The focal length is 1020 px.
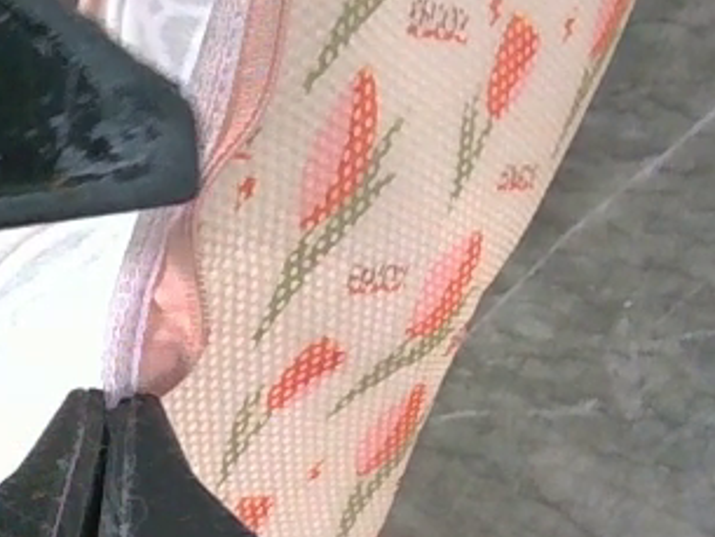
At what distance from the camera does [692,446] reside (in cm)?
28.0

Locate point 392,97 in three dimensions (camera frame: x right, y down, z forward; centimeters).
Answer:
(0.5, -2.8, 17.2)

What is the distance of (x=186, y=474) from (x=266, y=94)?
0.066 m

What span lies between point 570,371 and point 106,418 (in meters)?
0.193

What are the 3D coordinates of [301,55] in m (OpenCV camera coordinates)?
(-0.009, -0.032, 0.154)

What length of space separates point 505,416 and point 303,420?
0.132 metres

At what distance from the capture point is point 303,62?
0.155 m

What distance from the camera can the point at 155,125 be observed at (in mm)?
118

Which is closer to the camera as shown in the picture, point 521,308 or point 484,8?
point 484,8

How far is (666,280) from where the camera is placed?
29.2 centimetres

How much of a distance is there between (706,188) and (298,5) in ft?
0.571

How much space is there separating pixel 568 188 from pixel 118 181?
8.20 inches

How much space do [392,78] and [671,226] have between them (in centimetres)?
14.7

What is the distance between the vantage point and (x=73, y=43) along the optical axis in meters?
0.112

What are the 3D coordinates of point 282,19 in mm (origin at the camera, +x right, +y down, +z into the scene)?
(-11, -36, 149)

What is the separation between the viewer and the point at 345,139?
0.166 m

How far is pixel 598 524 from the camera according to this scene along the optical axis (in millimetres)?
285

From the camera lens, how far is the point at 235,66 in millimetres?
145

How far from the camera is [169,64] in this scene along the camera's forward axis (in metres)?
0.344
